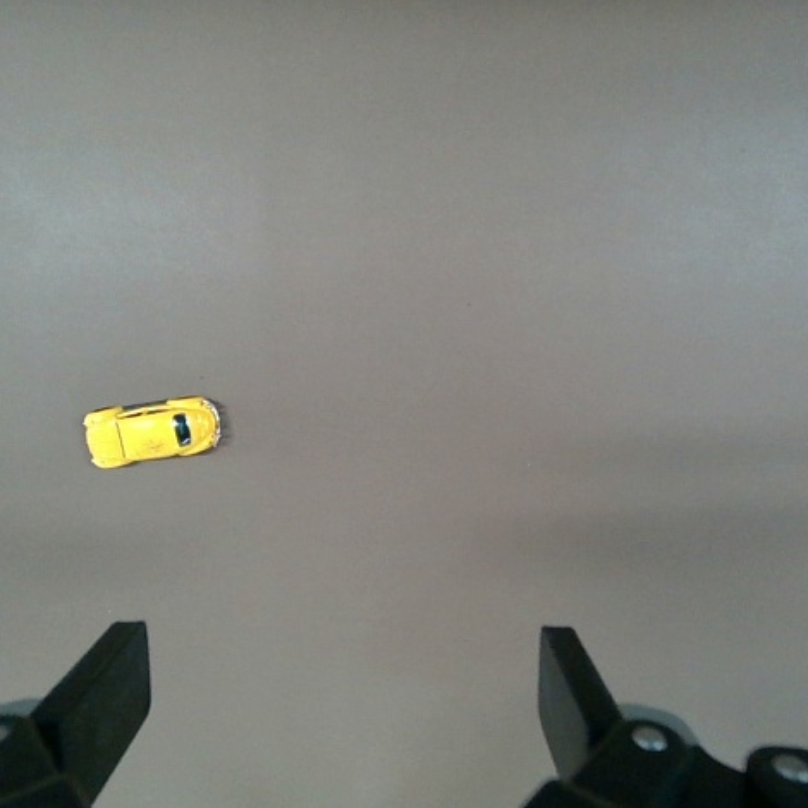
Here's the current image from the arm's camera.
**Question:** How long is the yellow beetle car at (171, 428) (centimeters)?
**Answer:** 11.0 cm

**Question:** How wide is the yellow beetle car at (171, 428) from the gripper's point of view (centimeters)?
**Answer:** 4.5 cm

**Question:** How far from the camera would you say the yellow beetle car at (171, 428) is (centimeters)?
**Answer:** 52.3 cm

